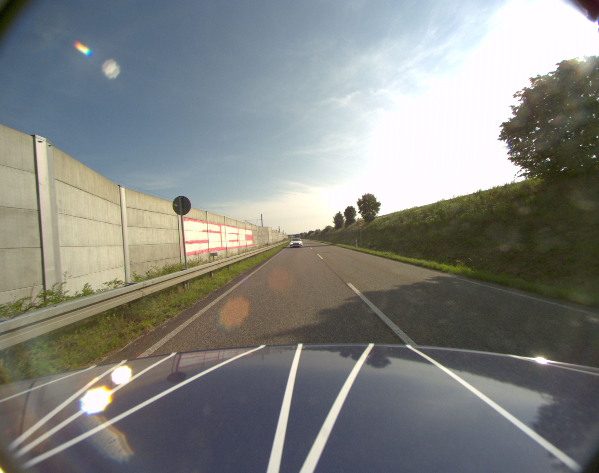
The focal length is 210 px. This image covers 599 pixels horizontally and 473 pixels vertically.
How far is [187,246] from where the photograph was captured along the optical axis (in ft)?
54.9

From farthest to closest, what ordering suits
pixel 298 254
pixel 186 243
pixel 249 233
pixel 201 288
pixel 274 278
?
1. pixel 249 233
2. pixel 298 254
3. pixel 186 243
4. pixel 274 278
5. pixel 201 288

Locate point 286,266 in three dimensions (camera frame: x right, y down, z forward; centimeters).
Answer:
(-81, 158, 1217)

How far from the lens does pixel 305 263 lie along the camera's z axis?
13246mm

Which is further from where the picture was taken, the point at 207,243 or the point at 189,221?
the point at 207,243

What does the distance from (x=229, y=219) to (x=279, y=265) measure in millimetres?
17063

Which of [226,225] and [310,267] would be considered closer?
[310,267]

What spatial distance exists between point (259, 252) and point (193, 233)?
5996 mm

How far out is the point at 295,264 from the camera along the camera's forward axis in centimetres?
1285

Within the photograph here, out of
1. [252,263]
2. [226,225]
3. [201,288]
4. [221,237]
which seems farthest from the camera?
[226,225]

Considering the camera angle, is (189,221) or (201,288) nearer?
(201,288)

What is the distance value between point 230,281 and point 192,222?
1199 cm

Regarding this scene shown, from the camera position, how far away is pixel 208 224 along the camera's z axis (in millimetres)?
20652

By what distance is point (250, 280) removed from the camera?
8.40 metres

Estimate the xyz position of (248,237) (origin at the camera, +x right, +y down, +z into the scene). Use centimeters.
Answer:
(-909, -25, 3651)

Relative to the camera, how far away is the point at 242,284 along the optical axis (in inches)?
306

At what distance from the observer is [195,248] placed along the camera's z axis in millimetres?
17879

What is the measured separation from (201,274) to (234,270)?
3709 millimetres

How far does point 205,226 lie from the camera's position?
1998 centimetres

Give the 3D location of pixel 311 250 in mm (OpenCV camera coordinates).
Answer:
(1288, 1361, 25666)

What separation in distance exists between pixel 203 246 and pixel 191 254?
88.9 inches

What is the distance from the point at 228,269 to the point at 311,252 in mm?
12794

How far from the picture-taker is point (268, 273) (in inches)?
393
